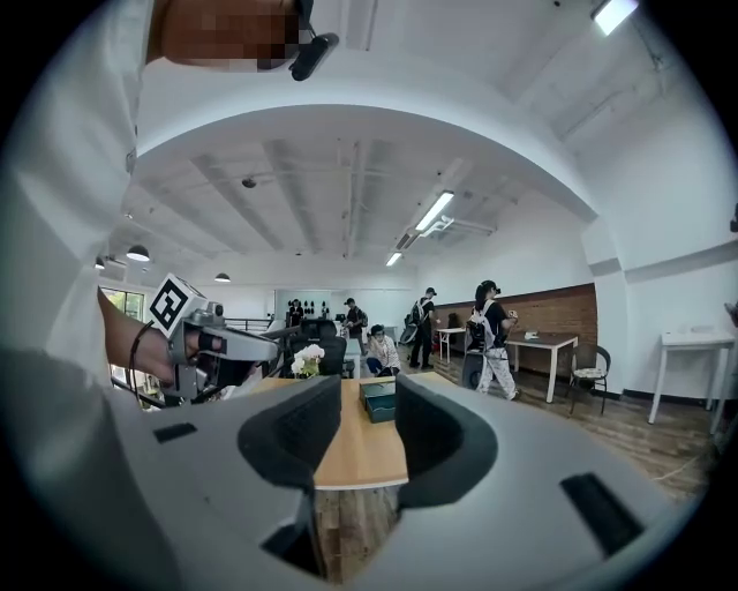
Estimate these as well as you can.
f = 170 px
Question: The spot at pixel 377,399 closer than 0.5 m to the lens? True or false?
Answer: False

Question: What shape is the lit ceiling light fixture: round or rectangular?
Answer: Rectangular

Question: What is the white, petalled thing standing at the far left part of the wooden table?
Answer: A bunch of flowers

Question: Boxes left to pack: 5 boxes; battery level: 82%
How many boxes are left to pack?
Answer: There are 5 boxes left to pack.

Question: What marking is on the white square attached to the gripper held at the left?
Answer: It has a black-and-white square marker pattern, like a fiducial tag.

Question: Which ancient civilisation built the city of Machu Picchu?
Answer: The Inca

